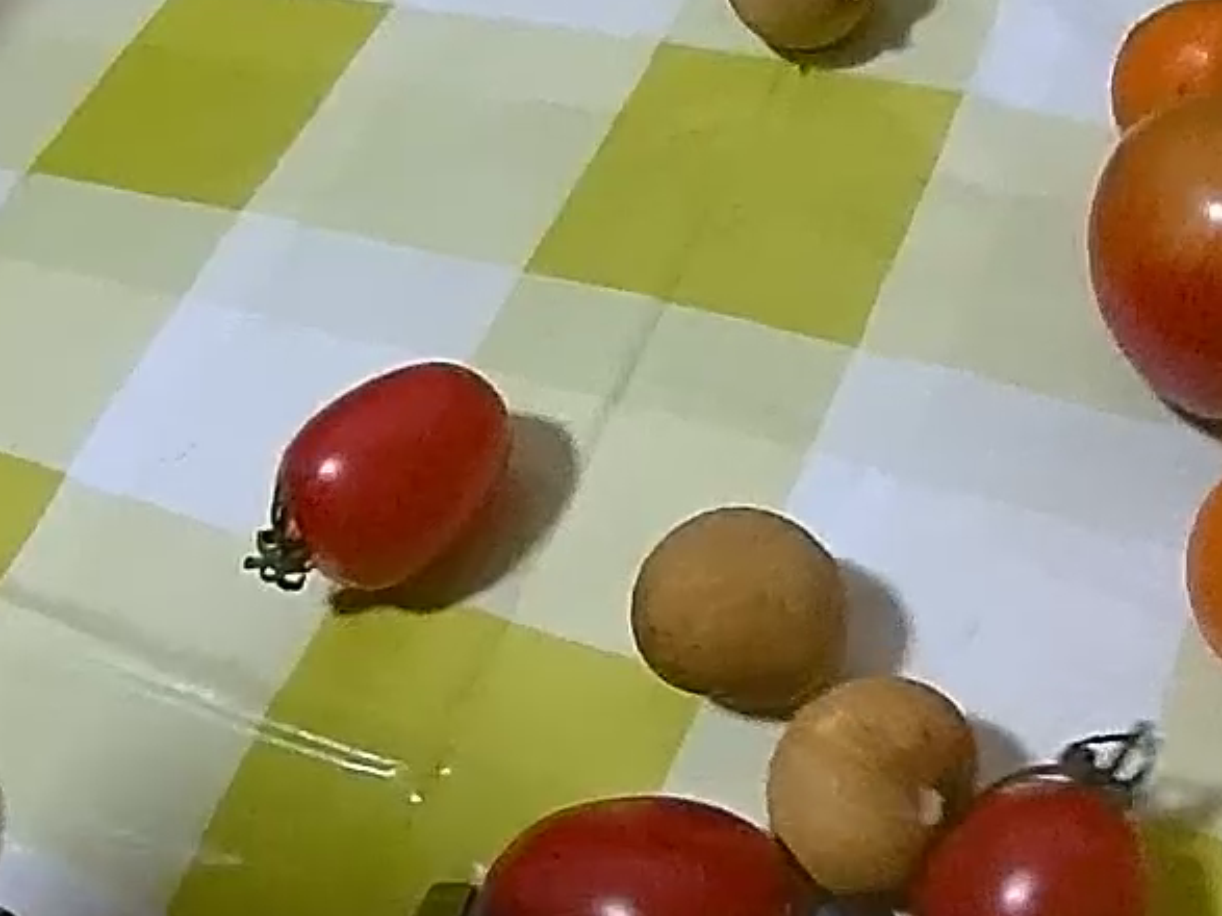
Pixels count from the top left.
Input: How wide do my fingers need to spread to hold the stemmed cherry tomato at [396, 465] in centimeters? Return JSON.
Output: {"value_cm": 2.5}
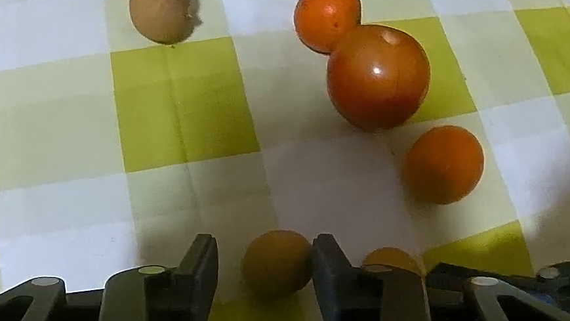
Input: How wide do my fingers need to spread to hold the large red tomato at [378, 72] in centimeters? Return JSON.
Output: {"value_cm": 4.1}
